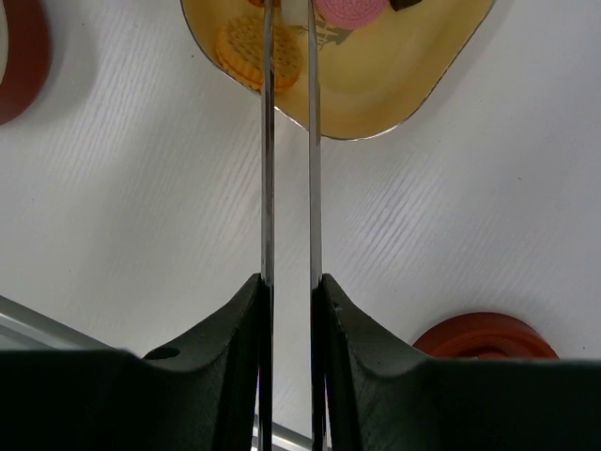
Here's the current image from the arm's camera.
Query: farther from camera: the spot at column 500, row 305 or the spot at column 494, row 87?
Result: spot at column 500, row 305
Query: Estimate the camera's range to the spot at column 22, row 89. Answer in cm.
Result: 20.8
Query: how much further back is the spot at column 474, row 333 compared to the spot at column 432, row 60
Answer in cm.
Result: 5.4
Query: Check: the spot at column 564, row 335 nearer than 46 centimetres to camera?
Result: yes
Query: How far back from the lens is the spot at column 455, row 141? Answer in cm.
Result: 23.1
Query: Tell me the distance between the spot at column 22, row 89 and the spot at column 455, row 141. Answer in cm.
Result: 26.0
